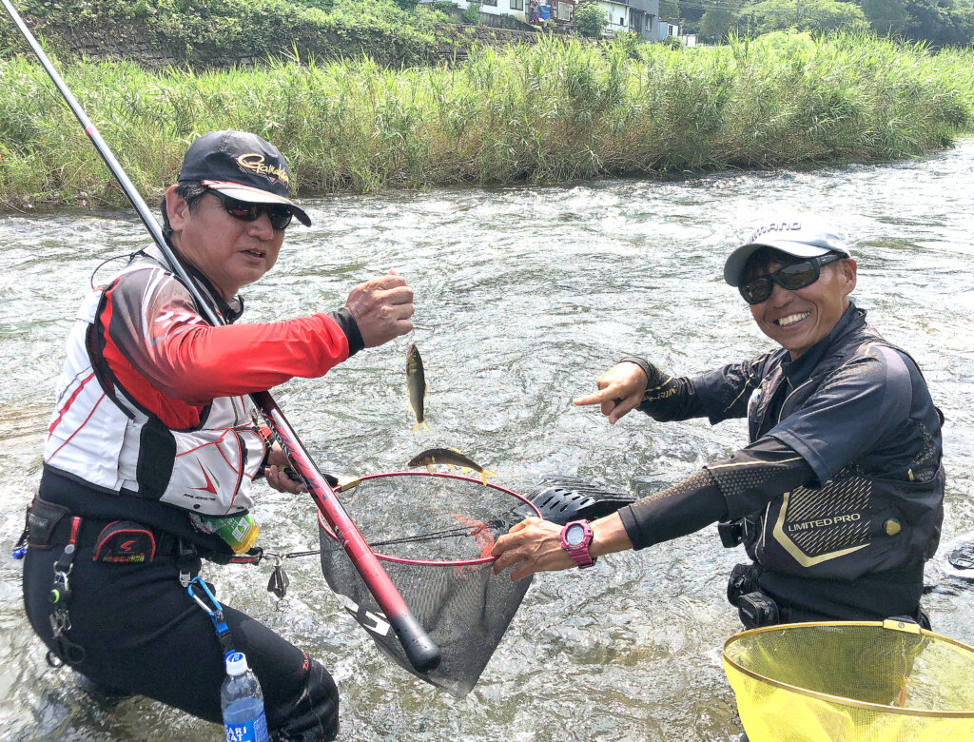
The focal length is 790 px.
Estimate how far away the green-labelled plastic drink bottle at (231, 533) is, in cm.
314.3
